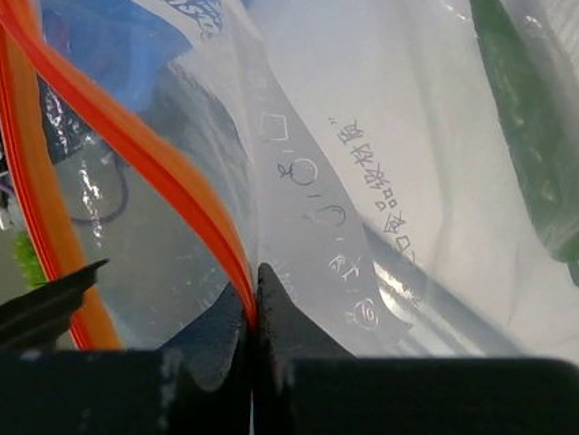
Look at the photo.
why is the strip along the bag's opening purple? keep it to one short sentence it's actually orange, not purple.
Tell me the distance from the viewpoint to the bag at pixel (388, 79). No need to be exact. 36 centimetres
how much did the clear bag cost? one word unknown
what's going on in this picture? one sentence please a dark gripper is at a clear plastic bag with an orange zip strip and printed icons and chinese characters, with something green in clear plastic off to the right.
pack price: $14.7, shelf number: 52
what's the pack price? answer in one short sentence the pack price is $14.7.
Can you estimate how far the bag at pixel (388, 79) is from the surface at (504, 204)? No need to be exact. 11 centimetres
